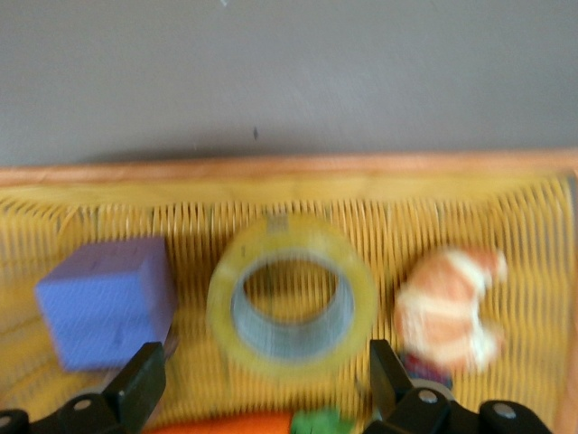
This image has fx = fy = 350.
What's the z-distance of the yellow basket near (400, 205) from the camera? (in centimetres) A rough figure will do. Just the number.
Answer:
26
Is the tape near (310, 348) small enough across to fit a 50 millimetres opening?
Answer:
Nope.
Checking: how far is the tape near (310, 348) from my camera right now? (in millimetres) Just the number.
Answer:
249
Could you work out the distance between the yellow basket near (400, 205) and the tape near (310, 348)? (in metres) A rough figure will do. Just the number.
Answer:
0.12
